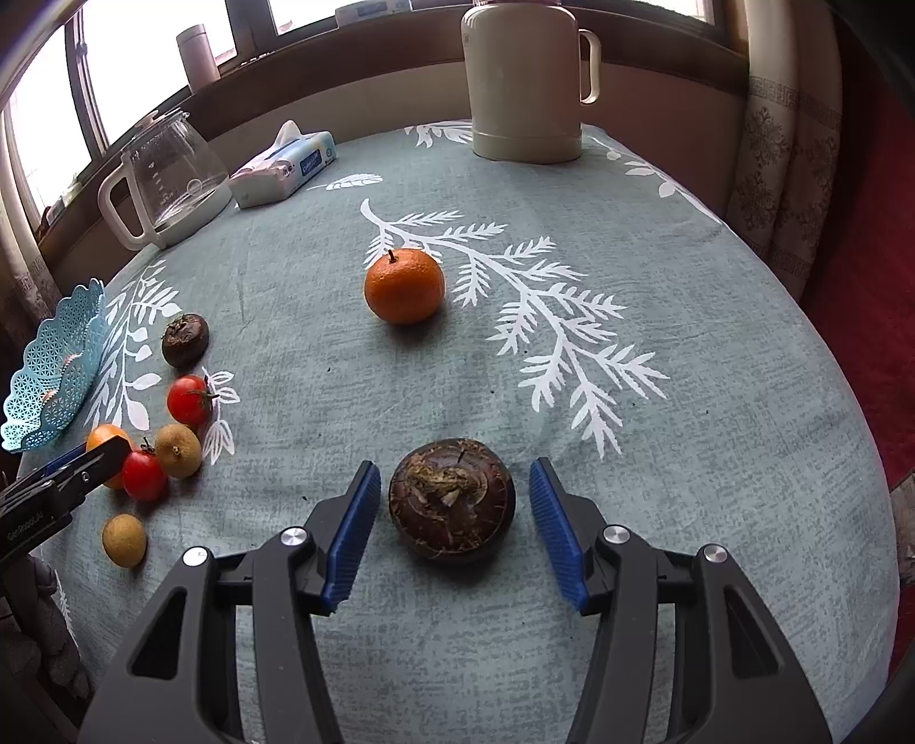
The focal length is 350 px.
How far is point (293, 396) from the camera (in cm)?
15.9
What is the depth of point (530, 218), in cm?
22.6
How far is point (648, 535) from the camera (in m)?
0.098
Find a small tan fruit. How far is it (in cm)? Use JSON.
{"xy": [179, 455], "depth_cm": 12.7}
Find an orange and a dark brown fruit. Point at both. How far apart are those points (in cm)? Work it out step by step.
Orange: at (405, 285), depth ≈ 15.8 cm
Dark brown fruit: at (452, 491), depth ≈ 10.0 cm
Gap across the image ≈ 7.9 cm
Depth gap = 15.8 - 10.0 = 5.8 cm
Distance = sqrt(gap across the image^2 + depth gap^2) = sqrt(7.9^2 + 5.8^2) = 9.8 cm
